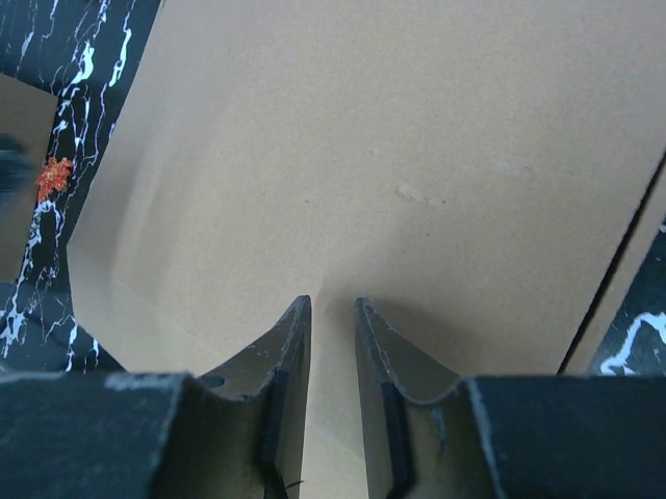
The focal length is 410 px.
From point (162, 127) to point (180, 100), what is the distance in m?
0.019

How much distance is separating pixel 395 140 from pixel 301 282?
68 millimetres

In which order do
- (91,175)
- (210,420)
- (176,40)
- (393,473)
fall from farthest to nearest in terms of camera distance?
(91,175) → (176,40) → (393,473) → (210,420)

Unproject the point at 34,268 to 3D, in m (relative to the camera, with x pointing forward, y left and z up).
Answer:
(0.379, 0.284, -0.014)

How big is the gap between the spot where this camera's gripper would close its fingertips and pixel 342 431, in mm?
46

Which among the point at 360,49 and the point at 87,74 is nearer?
the point at 360,49

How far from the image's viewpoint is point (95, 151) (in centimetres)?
35.5

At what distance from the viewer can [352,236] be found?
6.25 inches

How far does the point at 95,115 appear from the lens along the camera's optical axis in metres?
0.361

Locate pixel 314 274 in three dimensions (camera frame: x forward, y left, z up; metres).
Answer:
(0.166, 0.009, -0.009)

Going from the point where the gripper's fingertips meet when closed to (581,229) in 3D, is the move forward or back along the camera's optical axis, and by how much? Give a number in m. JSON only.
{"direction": "back", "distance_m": 0.028}

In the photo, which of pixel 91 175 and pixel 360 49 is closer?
pixel 360 49

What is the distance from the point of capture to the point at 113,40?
36.2 centimetres

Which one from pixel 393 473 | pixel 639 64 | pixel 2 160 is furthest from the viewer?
pixel 2 160

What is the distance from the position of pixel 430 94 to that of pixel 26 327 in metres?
0.413

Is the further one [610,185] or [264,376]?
[610,185]

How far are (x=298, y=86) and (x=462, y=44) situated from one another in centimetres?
7.1

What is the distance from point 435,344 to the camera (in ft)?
0.450

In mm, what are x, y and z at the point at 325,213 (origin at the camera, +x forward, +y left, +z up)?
(166, 5, 16)

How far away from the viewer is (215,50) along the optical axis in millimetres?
208

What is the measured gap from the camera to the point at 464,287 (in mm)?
135

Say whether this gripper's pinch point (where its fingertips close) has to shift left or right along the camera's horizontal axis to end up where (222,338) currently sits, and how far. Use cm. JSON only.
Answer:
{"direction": "left", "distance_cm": 5.2}

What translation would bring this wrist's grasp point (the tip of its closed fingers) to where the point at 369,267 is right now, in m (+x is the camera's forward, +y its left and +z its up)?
(0.004, -0.014, 0.014)

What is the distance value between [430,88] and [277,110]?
7.1 centimetres

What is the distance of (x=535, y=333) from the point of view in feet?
0.404

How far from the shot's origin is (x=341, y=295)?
15.8 centimetres

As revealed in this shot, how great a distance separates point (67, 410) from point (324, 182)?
143 millimetres
